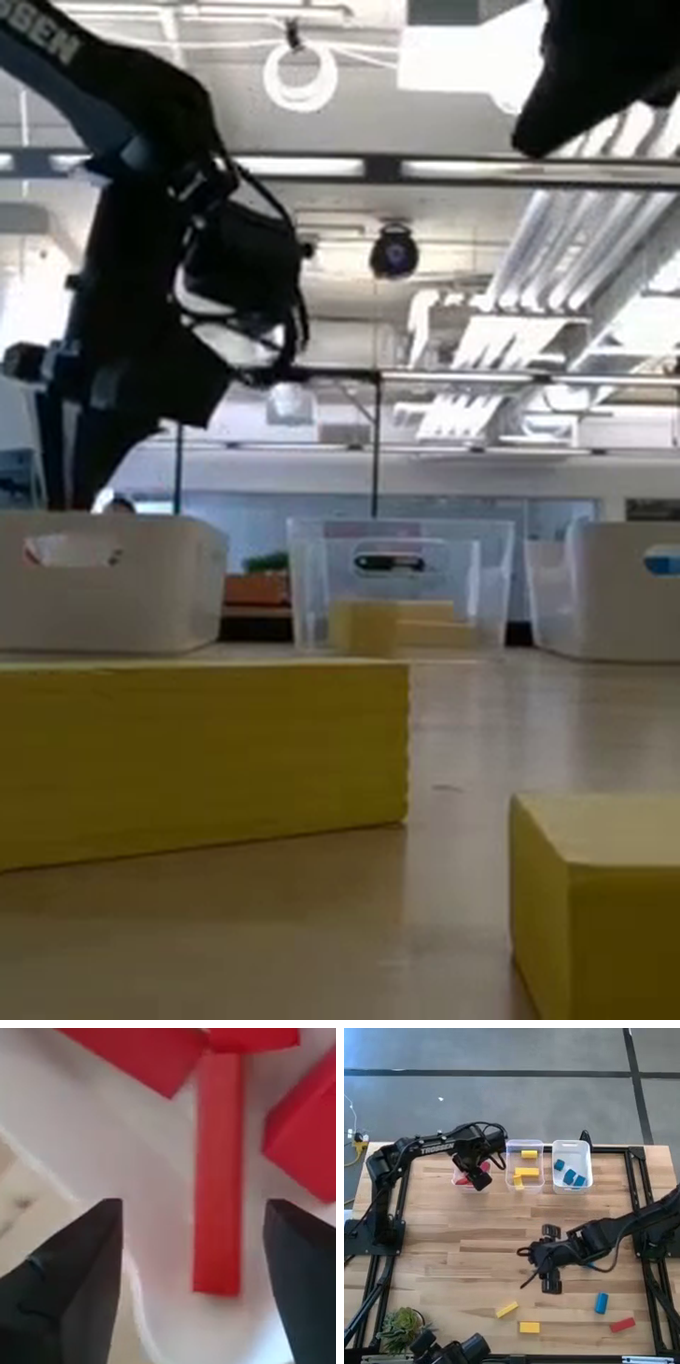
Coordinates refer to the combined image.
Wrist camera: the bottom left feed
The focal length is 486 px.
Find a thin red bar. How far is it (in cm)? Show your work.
Pixel: (216, 1172)
Opposite edges: (216, 1294), (220, 1054)
Apparent size = √((220 − 216)² + (1294 − 1054)²) = 240 px
Actual size ≈ 7.6 cm
Distance = focal length × actual size / apparent size = 486 × 7.6 / 240 = 15.4 cm
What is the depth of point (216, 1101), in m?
0.155
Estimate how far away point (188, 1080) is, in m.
0.185
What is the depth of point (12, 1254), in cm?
25.9
